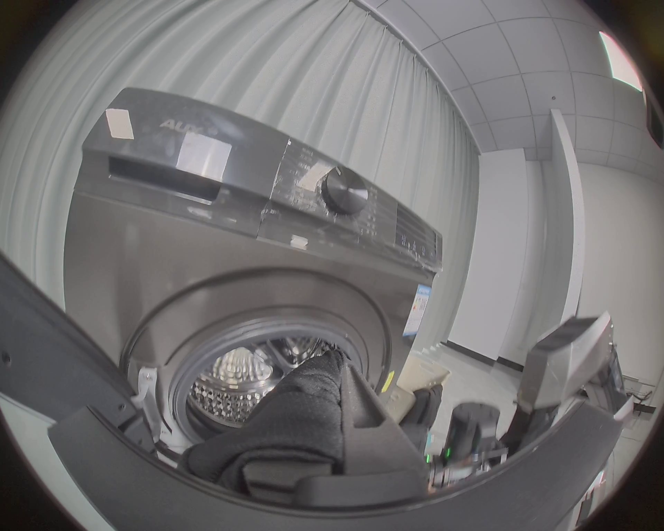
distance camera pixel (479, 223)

~1.957m

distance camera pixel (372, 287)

~0.268m

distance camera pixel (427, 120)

~1.157m

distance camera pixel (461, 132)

~1.601m

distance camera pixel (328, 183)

~0.186m

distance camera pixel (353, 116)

~0.803m

